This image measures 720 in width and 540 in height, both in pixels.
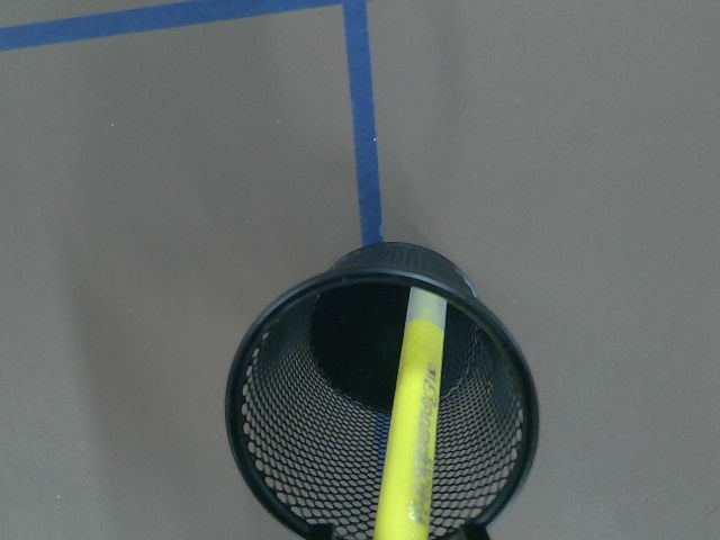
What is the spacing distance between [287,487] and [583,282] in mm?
150

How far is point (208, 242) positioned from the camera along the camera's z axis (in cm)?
24.7

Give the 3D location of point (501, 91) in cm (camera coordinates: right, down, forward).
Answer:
(6.0, -7.6, 22.1)

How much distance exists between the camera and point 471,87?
0.22 meters

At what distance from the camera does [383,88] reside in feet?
0.74

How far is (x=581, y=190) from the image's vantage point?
0.734 feet

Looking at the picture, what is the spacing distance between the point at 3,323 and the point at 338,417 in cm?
18.1

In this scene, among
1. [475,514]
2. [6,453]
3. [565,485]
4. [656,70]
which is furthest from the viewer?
[6,453]

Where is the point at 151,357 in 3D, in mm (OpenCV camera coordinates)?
(-104, 42, 260)

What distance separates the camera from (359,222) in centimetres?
23.7

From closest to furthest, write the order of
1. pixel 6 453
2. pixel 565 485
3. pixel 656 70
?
pixel 656 70 → pixel 565 485 → pixel 6 453

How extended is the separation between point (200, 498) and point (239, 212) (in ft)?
0.50

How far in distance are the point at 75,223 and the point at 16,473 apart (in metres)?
0.14

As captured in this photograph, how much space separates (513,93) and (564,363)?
0.12 meters

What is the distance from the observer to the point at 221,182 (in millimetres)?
241

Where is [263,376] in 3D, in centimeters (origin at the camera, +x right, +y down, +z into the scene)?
(-3.5, 3.8, 19.3)

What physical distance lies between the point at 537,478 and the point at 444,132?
16.7 cm

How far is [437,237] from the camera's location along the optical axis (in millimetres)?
233

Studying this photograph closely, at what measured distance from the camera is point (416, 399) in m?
0.17

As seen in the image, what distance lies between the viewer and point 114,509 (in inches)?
10.96

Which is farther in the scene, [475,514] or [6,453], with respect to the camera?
[6,453]

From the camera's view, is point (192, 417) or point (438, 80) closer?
point (438, 80)

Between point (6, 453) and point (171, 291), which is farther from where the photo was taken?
point (6, 453)
